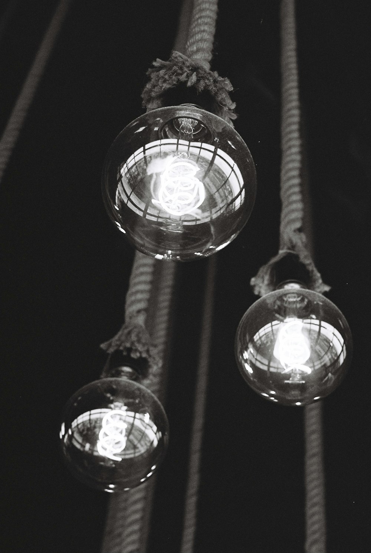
width of the round glass sphere at (179, 183):
0.12 m
